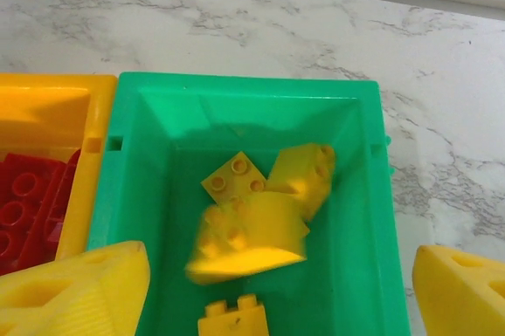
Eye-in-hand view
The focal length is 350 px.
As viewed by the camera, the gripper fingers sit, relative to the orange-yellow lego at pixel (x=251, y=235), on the right.
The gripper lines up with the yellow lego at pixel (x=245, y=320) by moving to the left.
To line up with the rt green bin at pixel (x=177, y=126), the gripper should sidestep left.
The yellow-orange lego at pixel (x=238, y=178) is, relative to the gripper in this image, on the left.
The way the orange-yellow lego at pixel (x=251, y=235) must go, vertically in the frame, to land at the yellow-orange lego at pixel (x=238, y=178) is up.
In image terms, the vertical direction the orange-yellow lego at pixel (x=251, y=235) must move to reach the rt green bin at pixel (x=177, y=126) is up.
